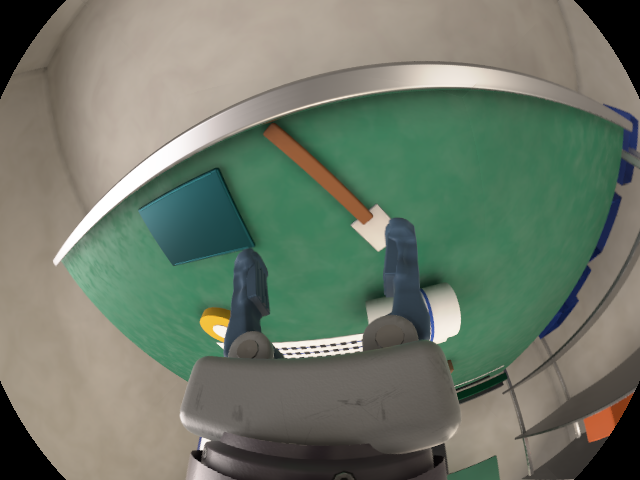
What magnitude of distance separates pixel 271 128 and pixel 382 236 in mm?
189

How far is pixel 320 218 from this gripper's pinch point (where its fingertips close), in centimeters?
14.1

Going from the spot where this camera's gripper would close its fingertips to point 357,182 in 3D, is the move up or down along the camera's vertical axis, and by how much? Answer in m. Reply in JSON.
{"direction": "up", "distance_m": 0.070}

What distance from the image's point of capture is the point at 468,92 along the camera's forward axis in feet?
0.516

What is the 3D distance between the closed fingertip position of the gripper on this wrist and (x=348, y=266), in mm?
188

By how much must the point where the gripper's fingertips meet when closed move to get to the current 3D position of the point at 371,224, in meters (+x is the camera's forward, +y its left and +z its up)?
(0.137, -0.064, 0.024)

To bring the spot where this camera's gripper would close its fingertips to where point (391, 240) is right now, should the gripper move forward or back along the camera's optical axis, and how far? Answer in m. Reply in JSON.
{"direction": "back", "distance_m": 0.024}

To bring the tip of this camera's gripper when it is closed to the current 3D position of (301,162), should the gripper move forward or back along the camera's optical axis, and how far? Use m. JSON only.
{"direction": "forward", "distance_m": 0.090}

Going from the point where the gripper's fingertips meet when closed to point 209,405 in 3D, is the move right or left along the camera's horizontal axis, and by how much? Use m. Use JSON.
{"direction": "left", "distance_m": 0.030}

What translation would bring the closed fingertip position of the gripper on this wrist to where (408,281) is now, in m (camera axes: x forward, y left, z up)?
(-0.046, -0.034, -0.012)

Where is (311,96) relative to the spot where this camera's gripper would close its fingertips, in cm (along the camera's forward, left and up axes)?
(3.1, 0.9, 12.9)

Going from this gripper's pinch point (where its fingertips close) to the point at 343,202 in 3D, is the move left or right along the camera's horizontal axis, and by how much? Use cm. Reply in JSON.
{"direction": "right", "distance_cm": 2.6}

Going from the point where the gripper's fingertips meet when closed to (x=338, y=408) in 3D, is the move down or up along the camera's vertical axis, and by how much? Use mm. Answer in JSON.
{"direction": "down", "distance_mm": 30}

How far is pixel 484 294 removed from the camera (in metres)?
0.349

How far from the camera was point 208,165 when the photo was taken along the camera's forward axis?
0.724ft

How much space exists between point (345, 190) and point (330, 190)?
1.7cm

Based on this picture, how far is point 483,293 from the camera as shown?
0.347m

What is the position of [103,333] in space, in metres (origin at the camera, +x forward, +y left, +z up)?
(1.081, 2.045, -0.883)

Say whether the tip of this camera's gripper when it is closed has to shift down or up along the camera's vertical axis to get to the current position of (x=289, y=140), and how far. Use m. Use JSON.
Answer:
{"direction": "up", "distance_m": 0.107}
